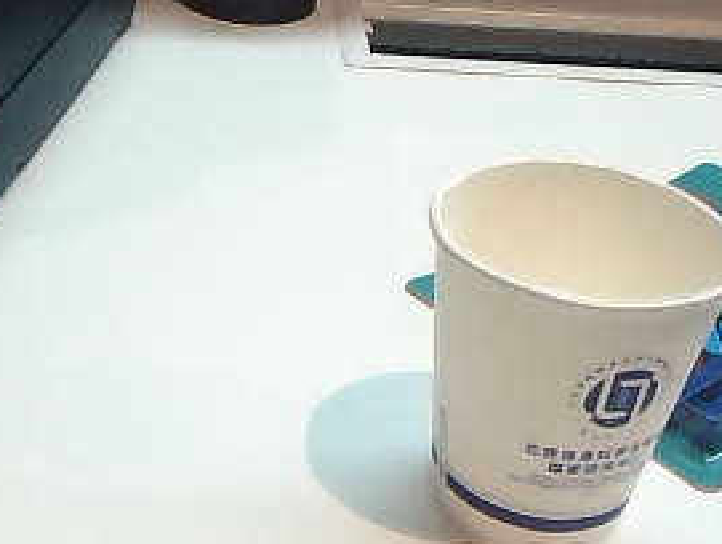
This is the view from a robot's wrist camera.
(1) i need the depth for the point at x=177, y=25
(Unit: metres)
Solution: About 0.623 metres.
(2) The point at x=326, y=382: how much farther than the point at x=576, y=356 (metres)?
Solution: Estimated 0.098 metres.
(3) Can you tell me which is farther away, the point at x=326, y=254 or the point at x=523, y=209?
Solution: The point at x=326, y=254, I'd say.
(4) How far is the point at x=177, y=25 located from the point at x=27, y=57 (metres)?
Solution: approx 0.186 metres
